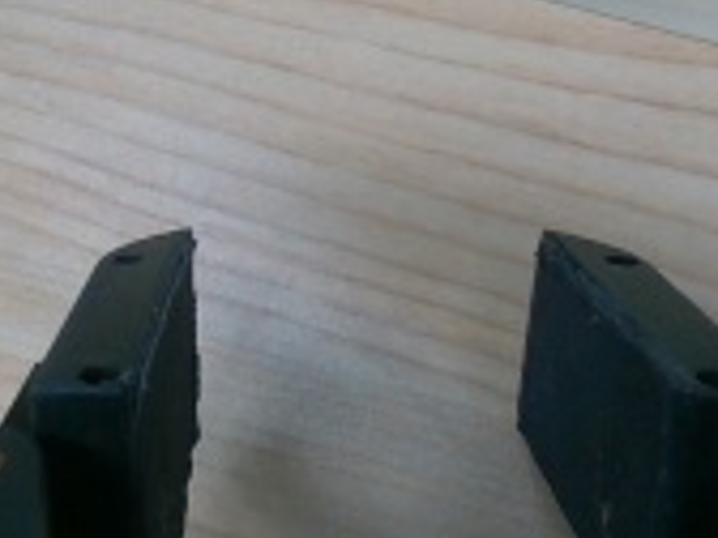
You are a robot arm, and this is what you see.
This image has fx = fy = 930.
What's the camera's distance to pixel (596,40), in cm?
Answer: 13.9 cm
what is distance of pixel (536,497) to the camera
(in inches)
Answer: 4.3 in
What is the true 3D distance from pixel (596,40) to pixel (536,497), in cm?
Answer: 6.8 cm
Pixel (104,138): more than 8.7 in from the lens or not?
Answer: no
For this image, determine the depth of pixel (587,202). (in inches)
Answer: 4.9 in
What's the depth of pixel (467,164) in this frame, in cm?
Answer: 13.1 cm
